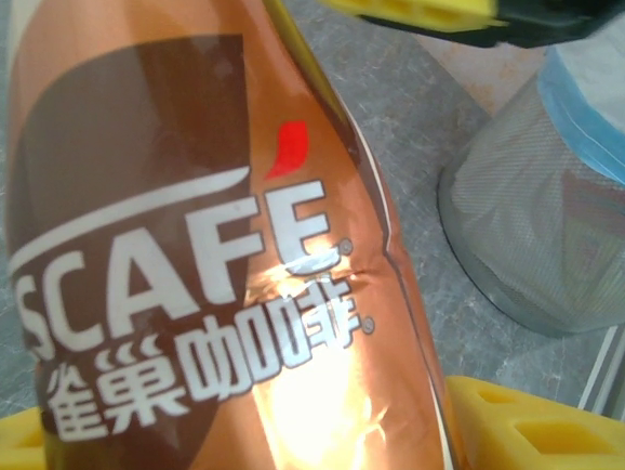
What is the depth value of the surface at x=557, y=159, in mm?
From where the picture was taken, the surface at x=557, y=159 is about 293 millimetres away.
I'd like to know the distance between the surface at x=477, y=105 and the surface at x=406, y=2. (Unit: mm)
The real-world distance between the surface at x=477, y=105 and the surface at x=406, y=2 is approximately 470 millimetres.
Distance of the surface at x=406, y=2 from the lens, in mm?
The distance between the lens and the surface at x=406, y=2 is 102 millimetres.
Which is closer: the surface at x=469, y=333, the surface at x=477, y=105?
Of the surface at x=477, y=105 and the surface at x=469, y=333, the one nearer the lens is the surface at x=469, y=333.
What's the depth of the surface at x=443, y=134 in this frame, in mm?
The range from the camera to the surface at x=443, y=134 is 465 millimetres.
